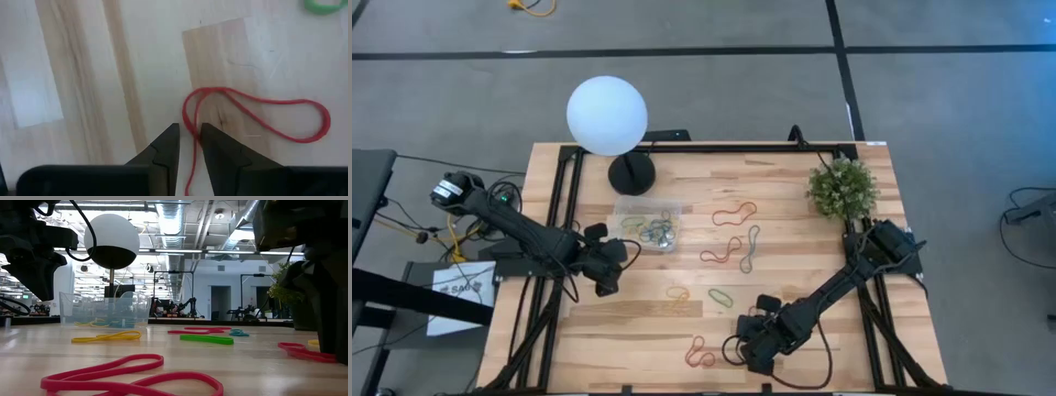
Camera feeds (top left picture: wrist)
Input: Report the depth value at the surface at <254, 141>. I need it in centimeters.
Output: It's roughly 10.9 centimetres from the lens.
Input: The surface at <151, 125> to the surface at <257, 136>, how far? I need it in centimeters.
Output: About 6.6 centimetres, straight-line.
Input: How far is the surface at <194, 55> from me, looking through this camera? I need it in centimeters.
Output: Around 10.7 centimetres.
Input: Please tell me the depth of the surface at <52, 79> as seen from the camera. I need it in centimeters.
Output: Maybe 11.2 centimetres.
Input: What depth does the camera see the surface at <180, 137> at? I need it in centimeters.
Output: The depth is 11.1 centimetres.
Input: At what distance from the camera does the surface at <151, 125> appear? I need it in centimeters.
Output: Maybe 11.2 centimetres.
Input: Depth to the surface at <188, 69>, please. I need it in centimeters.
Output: It's about 10.7 centimetres away.
